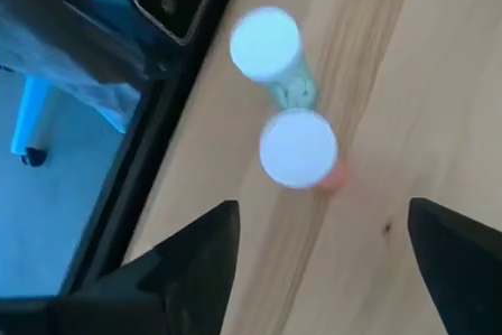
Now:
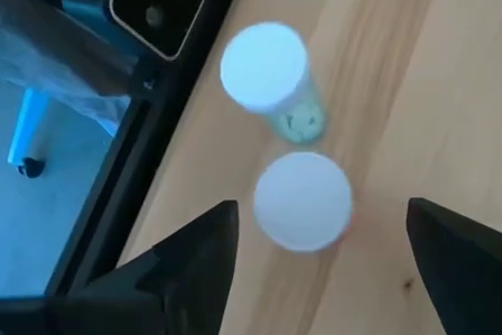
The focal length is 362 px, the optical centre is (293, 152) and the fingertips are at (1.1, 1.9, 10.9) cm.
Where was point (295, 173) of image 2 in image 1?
[293, 128]
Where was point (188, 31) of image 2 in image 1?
[194, 21]
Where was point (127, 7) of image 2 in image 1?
out of view
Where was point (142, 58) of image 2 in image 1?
[158, 43]
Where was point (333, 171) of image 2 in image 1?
[323, 127]
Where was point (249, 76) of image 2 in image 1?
[254, 52]
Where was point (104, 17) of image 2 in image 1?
[130, 6]
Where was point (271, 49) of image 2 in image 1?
[272, 29]
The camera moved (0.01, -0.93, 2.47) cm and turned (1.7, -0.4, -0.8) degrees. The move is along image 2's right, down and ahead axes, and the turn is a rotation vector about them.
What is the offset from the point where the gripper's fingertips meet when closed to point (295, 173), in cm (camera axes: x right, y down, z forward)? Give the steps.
Same point in image 1: (293, 128)
Lens distortion: small
Corrected for the turn = (293, 128) rotated by (-1.7, 0.4, 0.8) degrees = (296, 139)
Disparity in y = 139 - 173 = -34 px
Pixels from centre = 139 - 152 = -13 px
Depth = (focal length * move down - pixels from centre * move ahead) / disparity = (362 * (-0.93) - (-13) * 2.47) / (-34) = (-336.66 - (-32.11)) / (-34) = -304.55 / (-34) = 9.0 cm
Right of the camera = (x - centre x) * depth / focal length = (295 - 293) * 9.0 / 362 = 0.0 cm
Down from the camera = (y - centre y) * depth / focal length = (173 - 152) * 9.0 / 362 = 0.5 cm
Offset = (right, down, depth) - fingertips = (0.0, 0.5, 9.0) - (1.1, 1.9, 10.9) = (-1.1, -1.4, -1.9) cm
Would the fingertips close on that exact spot? no
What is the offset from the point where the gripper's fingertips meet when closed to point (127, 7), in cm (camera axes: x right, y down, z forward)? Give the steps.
Same point in image 1: out of view, so can't triangulate
Depth ~ 13.3 cm
Right of the camera = (x - centre x) * depth / focal length = (127 - 293) * 13.3 / 362 = -6.1 cm
Down from the camera = (y - centre y) * depth / focal length = (7 - 152) * 13.3 / 362 = -5.3 cm
Offset = (right, down, depth) - fingertips = (-6.1, -5.3, 13.3) - (1.1, 1.9, 10.9) = (-7.2, -7.2, 2.4) cm
Would the fingertips close on that exact spot? no
